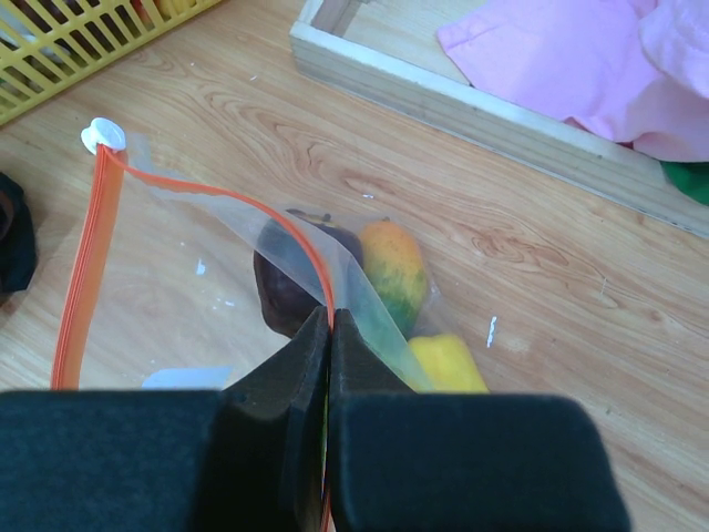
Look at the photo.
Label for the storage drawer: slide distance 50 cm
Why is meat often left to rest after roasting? Resting helps the meat keep its juices when it is cut.
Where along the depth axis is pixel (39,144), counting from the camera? Pixel (39,144) sits about 16.1 inches away.
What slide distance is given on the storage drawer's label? The label gives a slide distance of 50 cm.
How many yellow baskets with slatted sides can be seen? There is one yellow basket.
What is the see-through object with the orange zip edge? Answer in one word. Bag
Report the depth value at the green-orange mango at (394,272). It's roughly 12.0 inches from the lens.
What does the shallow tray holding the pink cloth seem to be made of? It seems to be made of wood.
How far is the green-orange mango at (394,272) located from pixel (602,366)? About 7.6 inches.
